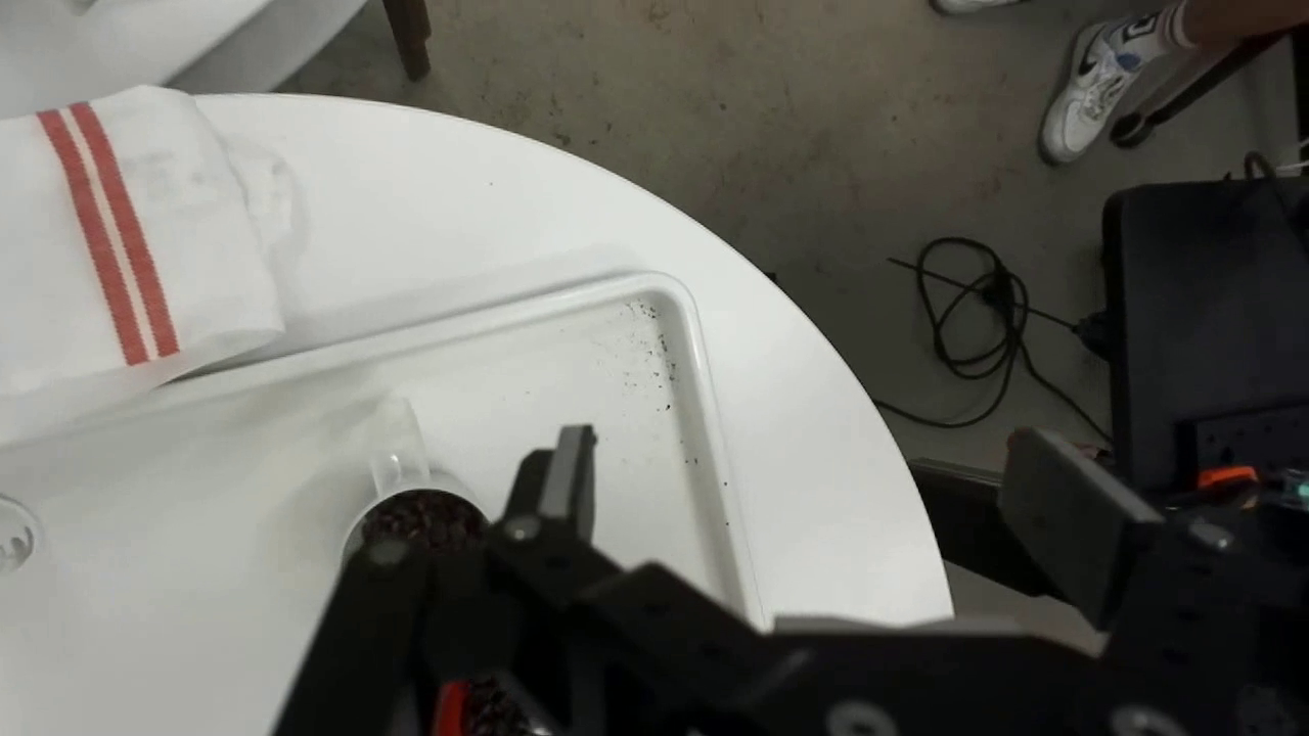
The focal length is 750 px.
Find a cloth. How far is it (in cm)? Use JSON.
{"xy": [138, 292], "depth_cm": 38.3}
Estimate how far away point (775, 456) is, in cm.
53.1
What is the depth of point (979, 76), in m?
1.52
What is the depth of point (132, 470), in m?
0.42
